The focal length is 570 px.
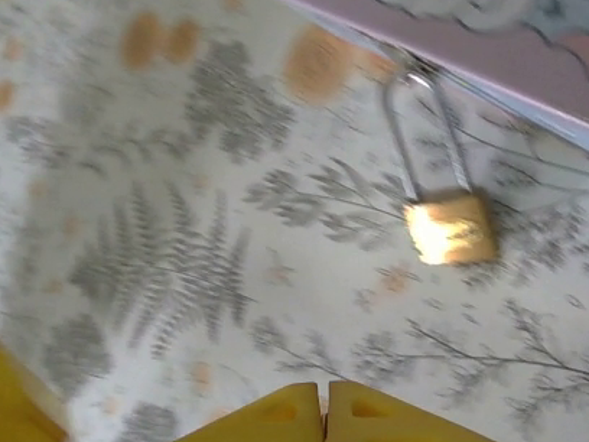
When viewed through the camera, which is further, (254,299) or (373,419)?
(254,299)

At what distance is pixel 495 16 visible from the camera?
139mm

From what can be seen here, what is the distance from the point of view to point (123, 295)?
34.0 centimetres

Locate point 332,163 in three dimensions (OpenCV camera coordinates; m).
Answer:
(0.018, -0.026, 0.257)

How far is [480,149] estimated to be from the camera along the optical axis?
21.5 centimetres

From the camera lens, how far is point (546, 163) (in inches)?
7.82

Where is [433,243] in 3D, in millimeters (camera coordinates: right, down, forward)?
(51, 8, 207)

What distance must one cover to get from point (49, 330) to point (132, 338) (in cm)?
8.9

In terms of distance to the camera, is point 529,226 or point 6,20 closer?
point 529,226

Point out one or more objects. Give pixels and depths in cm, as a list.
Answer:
- small brass padlock [449, 227]: 20.0 cm

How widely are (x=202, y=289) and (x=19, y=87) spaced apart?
10.61 inches

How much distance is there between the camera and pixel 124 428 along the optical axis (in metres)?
0.326

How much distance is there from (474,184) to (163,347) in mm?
190

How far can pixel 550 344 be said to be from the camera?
19.2 cm

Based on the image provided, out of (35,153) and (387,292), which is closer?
(387,292)

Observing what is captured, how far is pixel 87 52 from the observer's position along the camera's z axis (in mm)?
395

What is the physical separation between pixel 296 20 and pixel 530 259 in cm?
16.2

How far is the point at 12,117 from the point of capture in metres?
0.452
